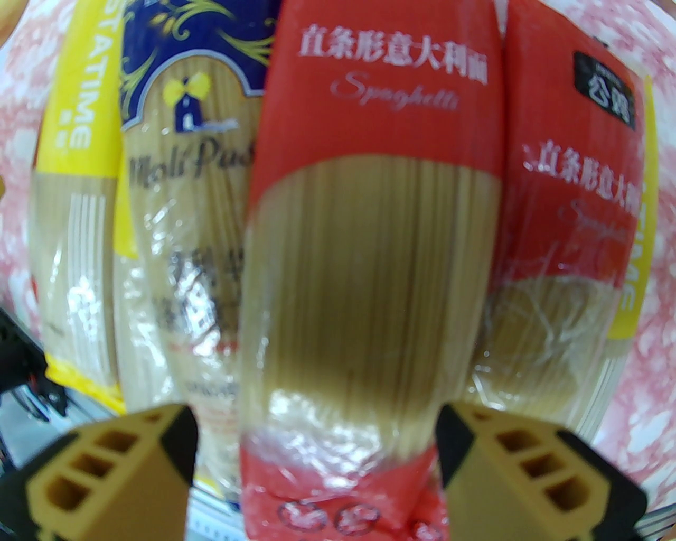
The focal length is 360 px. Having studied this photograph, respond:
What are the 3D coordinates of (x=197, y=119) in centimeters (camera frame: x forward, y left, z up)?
(11.2, 4.2, 4.8)

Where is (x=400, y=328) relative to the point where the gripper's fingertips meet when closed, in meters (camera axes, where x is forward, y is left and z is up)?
(0.015, -0.024, 0.027)

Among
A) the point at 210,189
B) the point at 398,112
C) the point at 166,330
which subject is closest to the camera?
the point at 398,112

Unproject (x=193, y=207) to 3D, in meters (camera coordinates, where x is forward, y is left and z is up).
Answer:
(0.119, 0.043, 0.017)

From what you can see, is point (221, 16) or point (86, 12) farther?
point (86, 12)

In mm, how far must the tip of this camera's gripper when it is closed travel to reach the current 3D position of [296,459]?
38

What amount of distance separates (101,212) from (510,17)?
208 millimetres

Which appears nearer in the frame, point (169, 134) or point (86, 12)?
point (169, 134)

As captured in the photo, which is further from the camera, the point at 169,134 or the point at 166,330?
the point at 166,330

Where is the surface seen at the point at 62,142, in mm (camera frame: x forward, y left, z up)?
(153, 147, 65)

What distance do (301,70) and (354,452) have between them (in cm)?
13.1

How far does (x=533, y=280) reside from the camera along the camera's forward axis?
103 millimetres

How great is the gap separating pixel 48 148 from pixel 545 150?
9.84 inches

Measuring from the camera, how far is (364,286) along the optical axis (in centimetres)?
10.5

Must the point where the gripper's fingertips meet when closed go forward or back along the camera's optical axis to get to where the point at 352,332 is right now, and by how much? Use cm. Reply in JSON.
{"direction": "forward", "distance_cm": 1.8}

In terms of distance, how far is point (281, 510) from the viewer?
0.391ft

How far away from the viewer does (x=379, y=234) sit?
10.3 cm

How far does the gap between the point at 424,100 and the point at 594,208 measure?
0.073m

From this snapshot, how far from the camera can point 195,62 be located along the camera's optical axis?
0.107 meters

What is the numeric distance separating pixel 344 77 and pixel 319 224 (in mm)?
46

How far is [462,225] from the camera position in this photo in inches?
3.94

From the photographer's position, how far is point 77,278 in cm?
16.7

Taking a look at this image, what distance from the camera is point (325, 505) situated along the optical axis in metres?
0.115

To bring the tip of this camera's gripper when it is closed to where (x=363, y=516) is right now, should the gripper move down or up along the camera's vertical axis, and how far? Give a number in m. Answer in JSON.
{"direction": "down", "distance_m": 0.062}

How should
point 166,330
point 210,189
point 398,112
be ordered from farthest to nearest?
point 166,330
point 210,189
point 398,112

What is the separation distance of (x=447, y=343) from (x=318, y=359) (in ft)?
0.137

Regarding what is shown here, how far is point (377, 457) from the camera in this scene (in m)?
0.111
